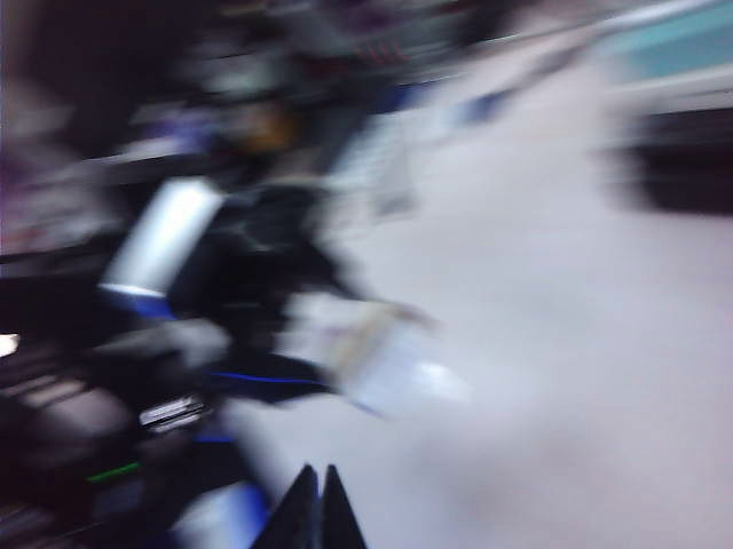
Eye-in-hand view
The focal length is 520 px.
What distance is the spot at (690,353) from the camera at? 268 millimeters
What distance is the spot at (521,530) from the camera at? 285 millimeters
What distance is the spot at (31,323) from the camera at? 402 millimeters
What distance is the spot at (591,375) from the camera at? 304 millimeters
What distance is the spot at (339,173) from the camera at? 824 millimeters
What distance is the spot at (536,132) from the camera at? 487 millimeters
